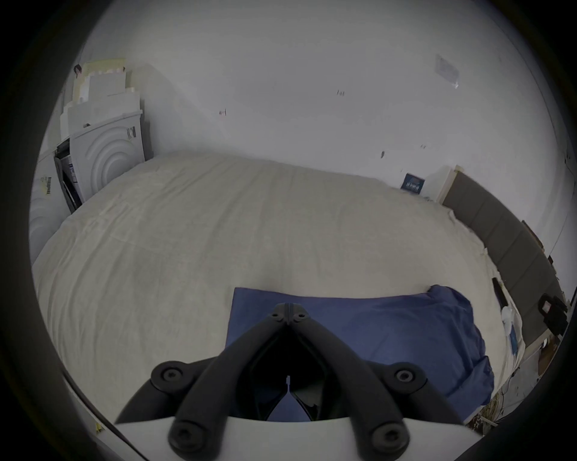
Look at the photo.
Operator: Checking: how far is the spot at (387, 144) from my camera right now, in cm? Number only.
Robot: 83.0
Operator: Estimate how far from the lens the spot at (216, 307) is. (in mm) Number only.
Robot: 255
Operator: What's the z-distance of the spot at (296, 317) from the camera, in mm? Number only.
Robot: 88
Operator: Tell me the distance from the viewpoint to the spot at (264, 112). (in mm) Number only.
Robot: 796
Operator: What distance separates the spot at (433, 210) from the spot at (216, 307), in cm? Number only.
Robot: 112.4
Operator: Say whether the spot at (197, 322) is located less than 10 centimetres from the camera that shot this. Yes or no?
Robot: no
